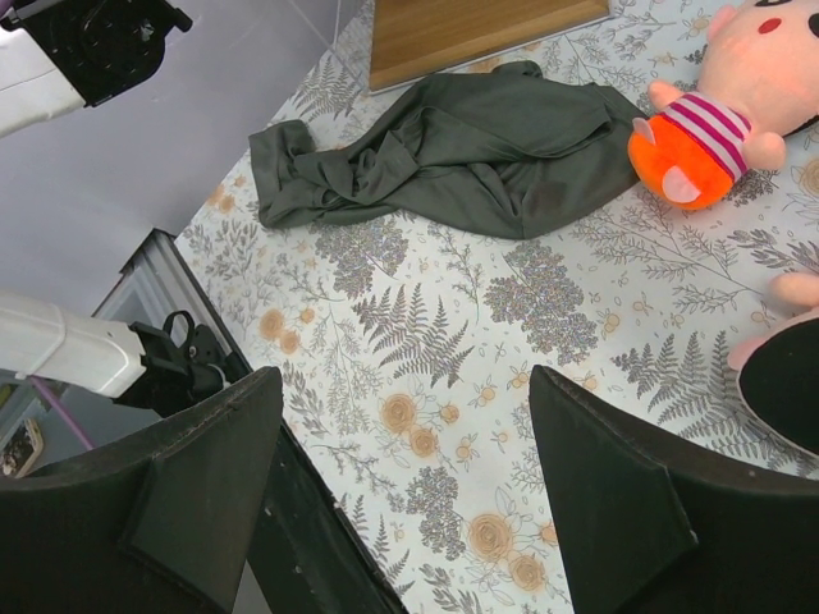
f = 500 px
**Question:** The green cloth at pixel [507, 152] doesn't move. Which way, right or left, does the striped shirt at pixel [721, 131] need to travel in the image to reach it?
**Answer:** left

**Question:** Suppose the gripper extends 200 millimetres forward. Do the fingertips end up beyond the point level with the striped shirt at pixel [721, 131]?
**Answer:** no

